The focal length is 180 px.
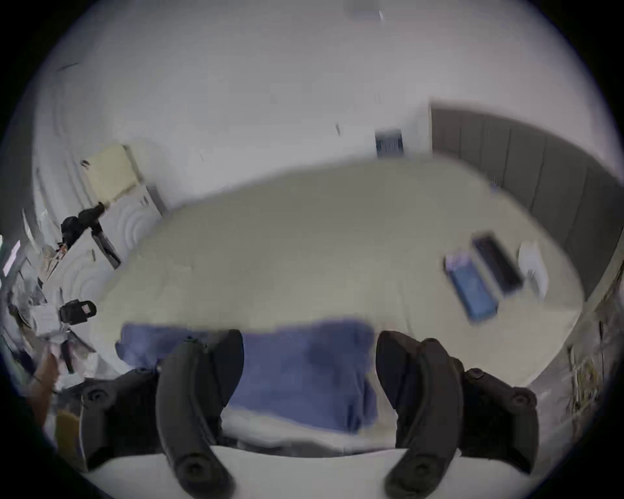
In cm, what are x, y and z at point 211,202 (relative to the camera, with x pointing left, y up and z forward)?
(62.1, 29.1, 101.3)

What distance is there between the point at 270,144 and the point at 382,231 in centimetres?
95.5

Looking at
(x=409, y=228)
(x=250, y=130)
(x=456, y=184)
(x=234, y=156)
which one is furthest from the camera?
(x=234, y=156)

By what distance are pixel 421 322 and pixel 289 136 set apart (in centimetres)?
114.4

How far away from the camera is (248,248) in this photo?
521mm

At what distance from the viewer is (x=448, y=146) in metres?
0.682

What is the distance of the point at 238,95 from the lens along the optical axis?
0.808m

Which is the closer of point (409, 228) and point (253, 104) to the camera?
point (409, 228)

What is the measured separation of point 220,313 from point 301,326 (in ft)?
0.631

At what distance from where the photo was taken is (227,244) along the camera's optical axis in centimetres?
56.7

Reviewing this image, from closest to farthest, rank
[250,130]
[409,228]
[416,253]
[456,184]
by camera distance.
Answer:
[416,253] < [409,228] < [456,184] < [250,130]

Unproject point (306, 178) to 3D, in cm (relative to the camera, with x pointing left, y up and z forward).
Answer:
(2.9, 35.5, 87.9)

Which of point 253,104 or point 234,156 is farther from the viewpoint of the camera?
point 234,156

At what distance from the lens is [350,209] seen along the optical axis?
55.6cm

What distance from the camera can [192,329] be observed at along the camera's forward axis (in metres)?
0.340

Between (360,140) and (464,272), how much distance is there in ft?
3.265

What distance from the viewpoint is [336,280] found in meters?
0.372

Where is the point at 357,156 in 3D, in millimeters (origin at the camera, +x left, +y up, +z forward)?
(-284, 593, 1052)

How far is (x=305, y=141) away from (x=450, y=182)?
2.775 feet

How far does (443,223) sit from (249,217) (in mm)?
650

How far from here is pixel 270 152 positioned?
1.060m

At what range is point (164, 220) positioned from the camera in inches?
42.69
